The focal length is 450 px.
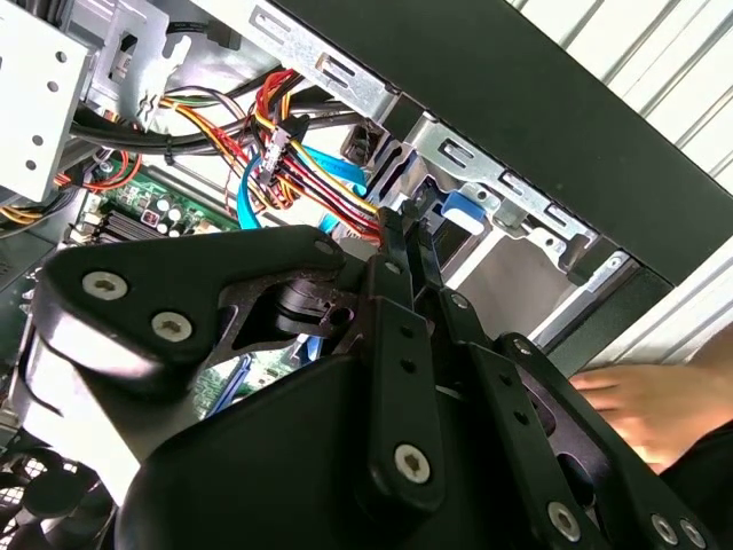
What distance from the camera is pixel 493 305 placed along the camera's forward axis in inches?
10.46

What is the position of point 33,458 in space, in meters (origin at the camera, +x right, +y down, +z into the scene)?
(-0.256, 0.144, 0.346)

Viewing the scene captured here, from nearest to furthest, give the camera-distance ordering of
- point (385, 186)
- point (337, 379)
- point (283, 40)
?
point (337, 379) < point (283, 40) < point (385, 186)

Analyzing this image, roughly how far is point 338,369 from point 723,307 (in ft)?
1.47

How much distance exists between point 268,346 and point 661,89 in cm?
32.5

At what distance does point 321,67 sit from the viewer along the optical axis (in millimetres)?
136

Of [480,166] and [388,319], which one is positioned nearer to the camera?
[388,319]

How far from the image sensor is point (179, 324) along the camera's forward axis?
0.07m

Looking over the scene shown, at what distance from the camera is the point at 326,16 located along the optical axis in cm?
12.6

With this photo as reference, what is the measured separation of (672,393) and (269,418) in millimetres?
459

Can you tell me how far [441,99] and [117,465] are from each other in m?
0.12

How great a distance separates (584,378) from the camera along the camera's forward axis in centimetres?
42.0

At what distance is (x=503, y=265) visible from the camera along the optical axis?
0.898 feet

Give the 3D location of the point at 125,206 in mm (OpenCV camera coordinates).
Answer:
(-169, -46, 316)

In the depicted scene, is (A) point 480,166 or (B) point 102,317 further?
(A) point 480,166

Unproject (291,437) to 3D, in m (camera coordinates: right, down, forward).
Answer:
(-0.011, 0.025, 0.068)

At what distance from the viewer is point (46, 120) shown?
147mm

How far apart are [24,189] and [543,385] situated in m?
0.18

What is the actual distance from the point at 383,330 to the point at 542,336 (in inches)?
4.93

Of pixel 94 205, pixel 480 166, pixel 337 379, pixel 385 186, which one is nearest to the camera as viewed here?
pixel 337 379

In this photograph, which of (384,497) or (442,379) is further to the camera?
(442,379)

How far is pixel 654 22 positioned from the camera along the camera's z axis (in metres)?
0.28

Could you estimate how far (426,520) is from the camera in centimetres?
6.2
